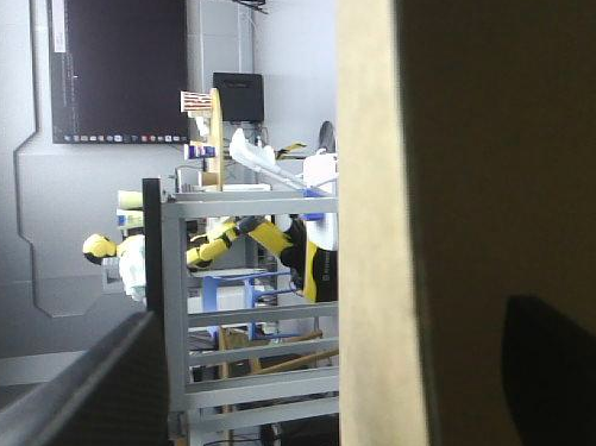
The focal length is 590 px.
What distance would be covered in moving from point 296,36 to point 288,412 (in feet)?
10.89

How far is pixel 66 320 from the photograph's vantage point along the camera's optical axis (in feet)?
17.52

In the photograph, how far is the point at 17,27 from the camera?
4.96 metres

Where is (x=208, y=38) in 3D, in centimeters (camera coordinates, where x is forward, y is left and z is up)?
(531.5, 80.8, 167.7)

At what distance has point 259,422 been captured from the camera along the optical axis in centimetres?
196.4

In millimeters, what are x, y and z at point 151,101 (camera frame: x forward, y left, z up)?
(5246, 1294, 1080)

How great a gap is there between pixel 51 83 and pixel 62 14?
1.910ft

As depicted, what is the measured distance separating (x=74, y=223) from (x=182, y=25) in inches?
77.96

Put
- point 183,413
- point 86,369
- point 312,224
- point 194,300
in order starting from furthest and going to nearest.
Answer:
point 194,300
point 312,224
point 183,413
point 86,369

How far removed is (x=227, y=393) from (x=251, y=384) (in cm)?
7.9

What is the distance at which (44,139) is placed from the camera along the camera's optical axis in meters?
5.10

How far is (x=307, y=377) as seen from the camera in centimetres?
193.7

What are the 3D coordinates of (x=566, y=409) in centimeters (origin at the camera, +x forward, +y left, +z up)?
(9.2, -4.2, -2.9)

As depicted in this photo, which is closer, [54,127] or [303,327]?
[303,327]

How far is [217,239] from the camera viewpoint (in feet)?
11.12

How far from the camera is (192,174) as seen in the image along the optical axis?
15.245 ft

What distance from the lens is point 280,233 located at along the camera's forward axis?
340.7 centimetres

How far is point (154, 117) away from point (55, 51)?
37.09 inches

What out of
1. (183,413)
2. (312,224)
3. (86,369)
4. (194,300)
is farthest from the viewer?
(194,300)

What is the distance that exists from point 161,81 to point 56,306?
2.17 meters

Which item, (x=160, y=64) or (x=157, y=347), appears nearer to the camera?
(x=157, y=347)

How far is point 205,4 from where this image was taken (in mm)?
5273

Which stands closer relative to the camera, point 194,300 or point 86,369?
point 86,369
